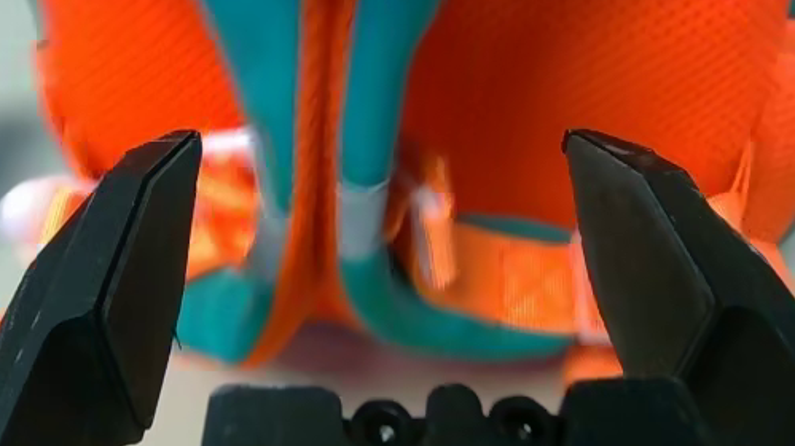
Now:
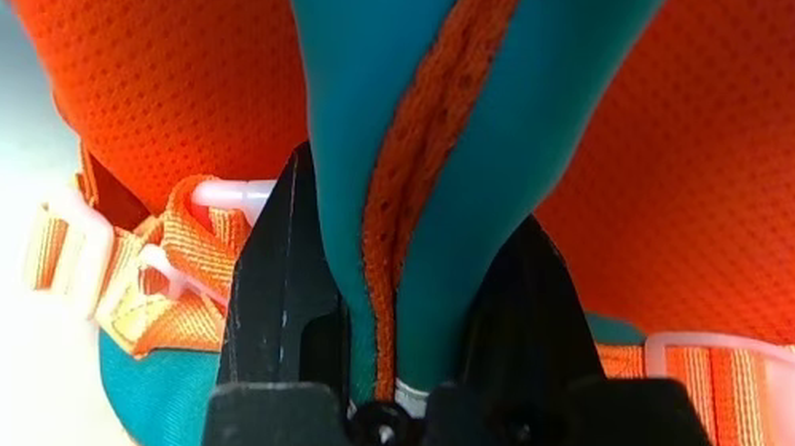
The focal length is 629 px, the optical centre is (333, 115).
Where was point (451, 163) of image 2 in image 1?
moved
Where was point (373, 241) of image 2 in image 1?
moved
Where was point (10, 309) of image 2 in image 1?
out of view
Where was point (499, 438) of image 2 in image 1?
on the gripper
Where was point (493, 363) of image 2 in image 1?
on the gripper
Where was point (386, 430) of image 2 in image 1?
on the gripper
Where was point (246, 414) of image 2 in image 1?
on the gripper
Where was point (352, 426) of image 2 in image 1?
on the gripper
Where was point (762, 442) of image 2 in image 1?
out of view
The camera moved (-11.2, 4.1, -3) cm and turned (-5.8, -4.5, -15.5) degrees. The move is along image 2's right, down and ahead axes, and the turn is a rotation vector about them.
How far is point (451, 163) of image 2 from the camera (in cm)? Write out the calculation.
Same point in image 1: it moved, so can't triangulate
Depth ≈ 7.2 cm
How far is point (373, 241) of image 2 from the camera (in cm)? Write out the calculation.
Same point in image 1: it moved, so can't triangulate
Depth ≈ 8.0 cm
